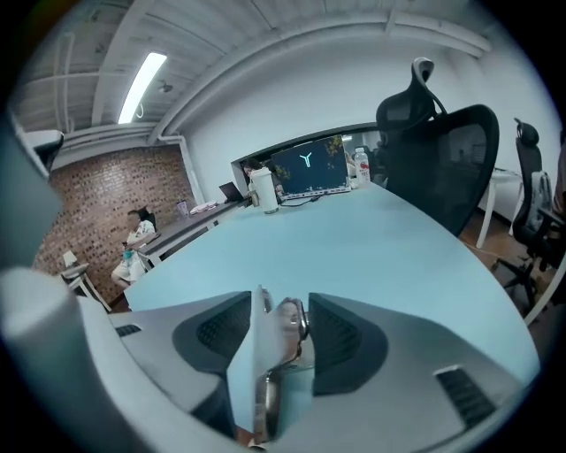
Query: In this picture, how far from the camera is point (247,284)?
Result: approximately 21.5 centimetres
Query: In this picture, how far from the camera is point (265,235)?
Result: approximately 38.0 centimetres
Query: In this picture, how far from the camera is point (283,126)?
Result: approximately 159.3 centimetres
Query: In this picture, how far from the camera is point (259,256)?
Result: approximately 29.0 centimetres
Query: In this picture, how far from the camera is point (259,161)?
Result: approximately 208.0 centimetres
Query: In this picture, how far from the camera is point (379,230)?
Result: approximately 25.0 centimetres
